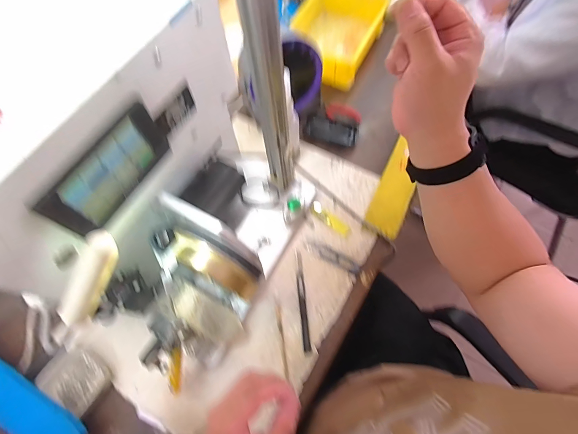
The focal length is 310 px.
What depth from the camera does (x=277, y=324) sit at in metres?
0.51

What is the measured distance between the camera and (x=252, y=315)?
20.18 inches

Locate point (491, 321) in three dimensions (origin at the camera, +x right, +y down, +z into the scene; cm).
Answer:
(24.3, 12.6, 37.7)

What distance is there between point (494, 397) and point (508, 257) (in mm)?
147

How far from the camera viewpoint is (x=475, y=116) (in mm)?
838

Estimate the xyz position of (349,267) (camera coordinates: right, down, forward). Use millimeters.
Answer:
(104, 87, 540)

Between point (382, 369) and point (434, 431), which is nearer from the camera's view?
point (434, 431)

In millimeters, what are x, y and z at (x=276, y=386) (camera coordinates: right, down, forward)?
(-13, 176, 326)

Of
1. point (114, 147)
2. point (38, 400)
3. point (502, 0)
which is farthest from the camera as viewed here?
point (502, 0)

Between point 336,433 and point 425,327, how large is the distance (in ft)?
0.86

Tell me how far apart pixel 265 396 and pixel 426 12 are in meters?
0.38

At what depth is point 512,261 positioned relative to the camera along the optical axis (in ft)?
1.16

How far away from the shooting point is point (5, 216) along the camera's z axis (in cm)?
24.9

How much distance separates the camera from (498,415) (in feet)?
0.96

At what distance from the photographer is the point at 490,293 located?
37.0 centimetres

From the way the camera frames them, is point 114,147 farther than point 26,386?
No

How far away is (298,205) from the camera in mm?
544

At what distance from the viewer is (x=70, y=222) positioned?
0.980 feet

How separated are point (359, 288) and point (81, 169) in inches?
16.75

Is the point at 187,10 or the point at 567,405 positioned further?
the point at 187,10

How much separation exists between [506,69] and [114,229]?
28.28 inches

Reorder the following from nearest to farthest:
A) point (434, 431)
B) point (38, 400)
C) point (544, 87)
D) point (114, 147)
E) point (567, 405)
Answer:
1. point (567, 405)
2. point (114, 147)
3. point (434, 431)
4. point (38, 400)
5. point (544, 87)

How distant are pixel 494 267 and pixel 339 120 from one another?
440mm
